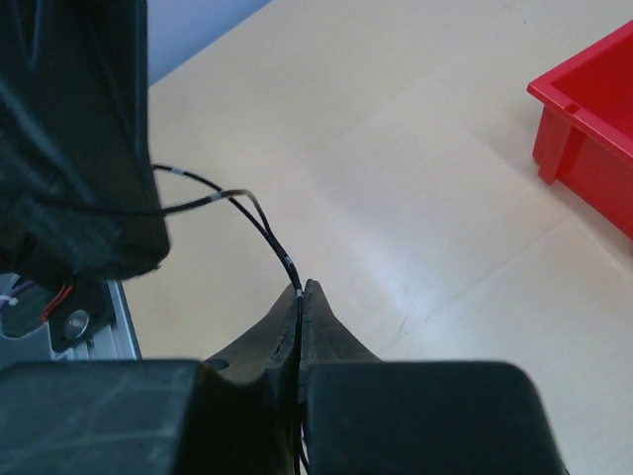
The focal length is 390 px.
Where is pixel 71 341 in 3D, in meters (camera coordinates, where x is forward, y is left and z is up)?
(0.381, 0.243, -0.100)

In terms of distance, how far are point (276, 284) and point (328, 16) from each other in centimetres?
37.0

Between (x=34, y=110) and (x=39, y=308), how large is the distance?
45.1 centimetres

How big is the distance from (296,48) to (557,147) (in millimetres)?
347

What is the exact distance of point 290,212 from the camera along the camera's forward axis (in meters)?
0.377

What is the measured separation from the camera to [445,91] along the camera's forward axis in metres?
0.383

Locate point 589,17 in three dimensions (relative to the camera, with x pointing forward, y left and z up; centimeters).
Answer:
(36.7, -25.7, 21.1)

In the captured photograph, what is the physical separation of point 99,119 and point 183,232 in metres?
0.343

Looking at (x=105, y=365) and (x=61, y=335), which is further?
(x=61, y=335)

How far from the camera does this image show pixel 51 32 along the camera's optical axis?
80 millimetres

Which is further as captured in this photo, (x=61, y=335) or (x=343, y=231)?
(x=61, y=335)

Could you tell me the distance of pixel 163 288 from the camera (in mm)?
384

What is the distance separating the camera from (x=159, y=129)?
0.510 metres

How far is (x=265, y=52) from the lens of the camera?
0.512 meters

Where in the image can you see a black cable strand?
(279,255)

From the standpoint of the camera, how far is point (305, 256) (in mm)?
348

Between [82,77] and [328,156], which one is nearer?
[82,77]

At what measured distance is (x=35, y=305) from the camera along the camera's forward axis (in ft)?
1.404
